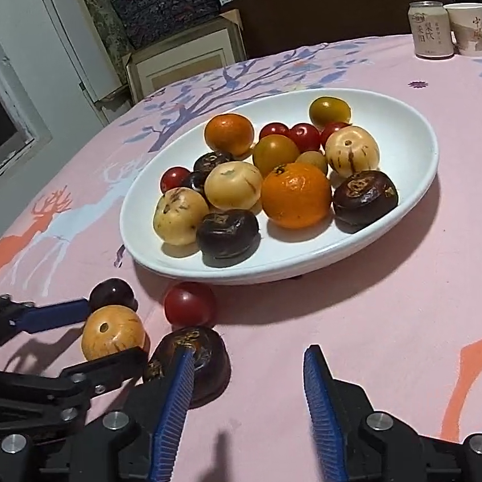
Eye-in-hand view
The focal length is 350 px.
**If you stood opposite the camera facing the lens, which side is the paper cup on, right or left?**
left

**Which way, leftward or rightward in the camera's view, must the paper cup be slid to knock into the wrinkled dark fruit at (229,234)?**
leftward

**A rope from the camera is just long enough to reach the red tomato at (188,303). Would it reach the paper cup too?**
no

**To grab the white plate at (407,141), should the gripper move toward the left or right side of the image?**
right

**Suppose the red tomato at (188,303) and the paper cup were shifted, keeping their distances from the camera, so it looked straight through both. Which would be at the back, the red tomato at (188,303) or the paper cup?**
the paper cup

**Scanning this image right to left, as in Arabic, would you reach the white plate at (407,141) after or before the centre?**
before

